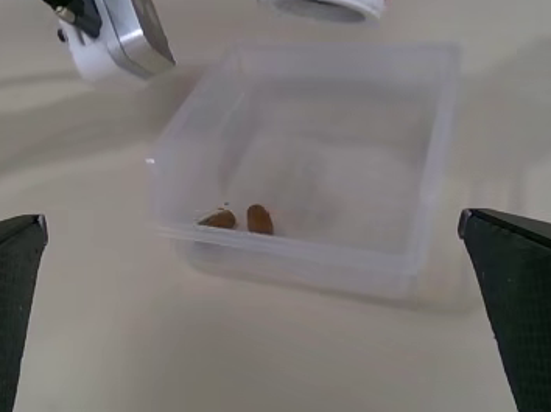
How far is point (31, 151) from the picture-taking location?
12.95 inches

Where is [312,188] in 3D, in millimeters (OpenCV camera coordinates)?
(15, -8, 280)

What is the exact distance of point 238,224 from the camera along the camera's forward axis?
267 mm

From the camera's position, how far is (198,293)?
241 millimetres

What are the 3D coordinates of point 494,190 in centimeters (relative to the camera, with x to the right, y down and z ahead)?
(9.0, -0.7, 26.9)

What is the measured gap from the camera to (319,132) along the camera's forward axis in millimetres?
310

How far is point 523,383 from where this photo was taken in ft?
0.291

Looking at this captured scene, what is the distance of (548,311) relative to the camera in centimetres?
8.3

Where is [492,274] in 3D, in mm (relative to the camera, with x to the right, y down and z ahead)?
(33, 10, 99)

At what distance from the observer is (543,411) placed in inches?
3.29

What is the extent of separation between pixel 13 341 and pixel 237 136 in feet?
0.760

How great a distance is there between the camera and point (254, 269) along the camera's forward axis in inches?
9.75

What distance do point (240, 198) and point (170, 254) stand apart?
0.043 m

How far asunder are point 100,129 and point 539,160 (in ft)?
0.719

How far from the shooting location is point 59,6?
18.6 centimetres
